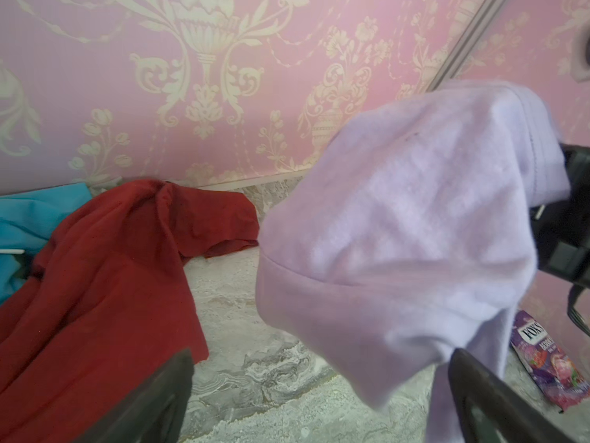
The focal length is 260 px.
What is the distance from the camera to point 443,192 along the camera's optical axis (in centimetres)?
12.2

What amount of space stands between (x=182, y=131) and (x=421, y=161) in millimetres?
416

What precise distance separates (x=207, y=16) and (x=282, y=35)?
0.367 feet

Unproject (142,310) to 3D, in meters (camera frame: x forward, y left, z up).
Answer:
(0.313, 0.164, -0.090)

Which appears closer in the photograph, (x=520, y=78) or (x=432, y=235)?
(x=432, y=235)

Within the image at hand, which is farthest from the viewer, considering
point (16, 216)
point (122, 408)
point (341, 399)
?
point (341, 399)

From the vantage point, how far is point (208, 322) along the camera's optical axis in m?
0.390

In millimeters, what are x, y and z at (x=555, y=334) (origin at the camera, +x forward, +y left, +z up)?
(580, -626, -253)

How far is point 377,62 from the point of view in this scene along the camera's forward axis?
52.8cm

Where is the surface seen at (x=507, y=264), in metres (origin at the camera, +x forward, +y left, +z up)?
(0.108, -0.094, -0.018)

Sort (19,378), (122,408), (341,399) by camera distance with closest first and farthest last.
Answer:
(122,408) → (19,378) → (341,399)

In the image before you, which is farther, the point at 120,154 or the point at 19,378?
the point at 120,154

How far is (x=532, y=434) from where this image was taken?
0.057m

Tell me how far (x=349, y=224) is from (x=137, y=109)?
387 mm

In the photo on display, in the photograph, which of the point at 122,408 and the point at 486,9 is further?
the point at 486,9

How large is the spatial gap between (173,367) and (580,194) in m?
0.214

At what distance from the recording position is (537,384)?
46.9 centimetres

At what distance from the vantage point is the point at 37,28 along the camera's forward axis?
289 millimetres

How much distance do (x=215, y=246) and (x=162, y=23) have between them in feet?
0.951

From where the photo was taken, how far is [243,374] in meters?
0.365

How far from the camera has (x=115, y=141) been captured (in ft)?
1.344

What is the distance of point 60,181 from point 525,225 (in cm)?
54.0

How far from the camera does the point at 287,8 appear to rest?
376 mm
